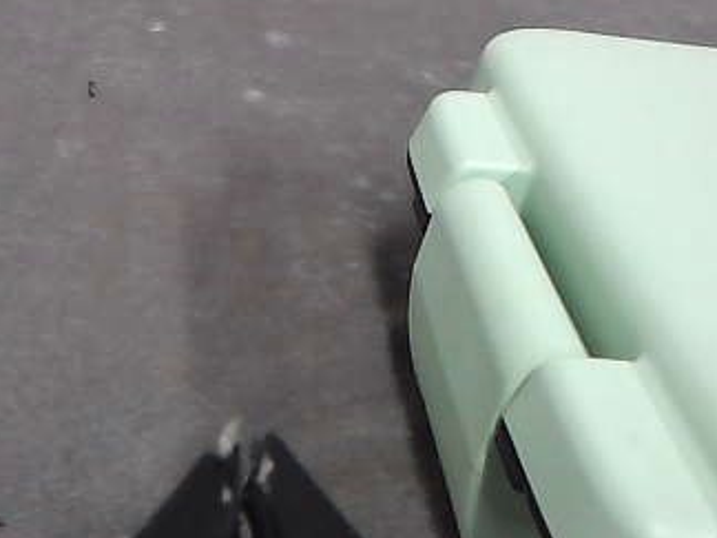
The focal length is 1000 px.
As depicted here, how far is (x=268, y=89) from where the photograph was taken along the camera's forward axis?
0.482 metres

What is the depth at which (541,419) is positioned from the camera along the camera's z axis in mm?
217

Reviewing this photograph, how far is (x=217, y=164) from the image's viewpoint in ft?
1.358

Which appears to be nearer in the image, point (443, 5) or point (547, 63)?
point (547, 63)

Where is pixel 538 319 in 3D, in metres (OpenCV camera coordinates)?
(0.041, 0.011, 0.236)

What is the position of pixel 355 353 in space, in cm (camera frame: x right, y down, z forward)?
(-0.1, 2.8, 33.3)

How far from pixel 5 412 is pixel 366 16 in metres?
0.372

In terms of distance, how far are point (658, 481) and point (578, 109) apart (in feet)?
0.447

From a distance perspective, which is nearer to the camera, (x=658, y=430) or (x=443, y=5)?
(x=658, y=430)

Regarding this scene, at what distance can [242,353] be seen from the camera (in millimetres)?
322

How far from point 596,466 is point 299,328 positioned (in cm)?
15.6

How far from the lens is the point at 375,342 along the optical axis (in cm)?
34.1

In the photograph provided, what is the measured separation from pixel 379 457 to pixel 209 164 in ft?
0.545

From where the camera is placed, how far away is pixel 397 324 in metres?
0.351

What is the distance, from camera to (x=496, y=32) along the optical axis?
596mm

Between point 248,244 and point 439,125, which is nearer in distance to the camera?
point 439,125

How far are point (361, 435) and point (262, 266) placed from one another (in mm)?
86

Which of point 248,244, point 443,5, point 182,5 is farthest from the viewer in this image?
point 443,5

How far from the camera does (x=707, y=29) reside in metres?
0.659

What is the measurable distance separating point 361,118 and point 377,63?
6.7cm

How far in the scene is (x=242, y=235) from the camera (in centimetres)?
37.6

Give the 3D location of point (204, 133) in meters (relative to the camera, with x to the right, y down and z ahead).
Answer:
(-0.067, -0.059, 0.435)

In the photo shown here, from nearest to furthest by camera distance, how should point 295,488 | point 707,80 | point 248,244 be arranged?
1. point 295,488
2. point 707,80
3. point 248,244
